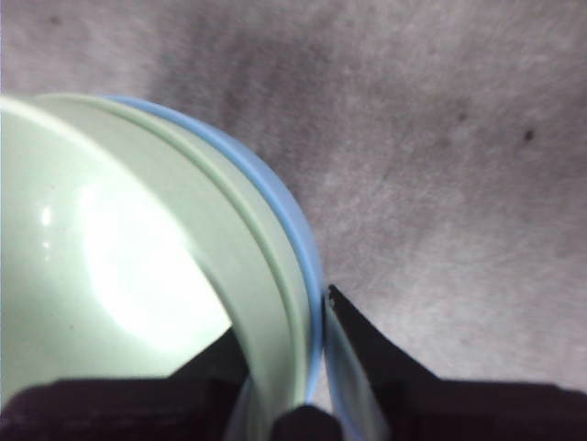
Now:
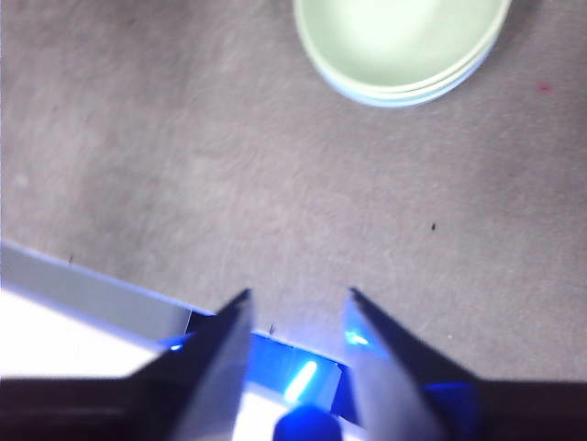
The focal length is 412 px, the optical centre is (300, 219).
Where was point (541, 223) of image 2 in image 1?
out of view
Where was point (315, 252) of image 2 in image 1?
out of view
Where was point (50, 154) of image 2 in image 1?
out of view
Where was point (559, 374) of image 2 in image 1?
out of view
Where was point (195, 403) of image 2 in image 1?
on the gripper
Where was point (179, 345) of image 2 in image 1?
on the gripper
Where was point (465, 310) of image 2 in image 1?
out of view
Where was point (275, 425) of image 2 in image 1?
moved
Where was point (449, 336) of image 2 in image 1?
out of view
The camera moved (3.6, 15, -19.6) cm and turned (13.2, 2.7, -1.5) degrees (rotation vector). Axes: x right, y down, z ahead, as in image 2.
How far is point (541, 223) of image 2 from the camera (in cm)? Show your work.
Same point in image 1: out of view, so can't triangulate
Depth ≈ 31.2 cm
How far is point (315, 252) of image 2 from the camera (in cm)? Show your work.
Same point in image 1: out of view, so can't triangulate
Depth ≈ 35.5 cm
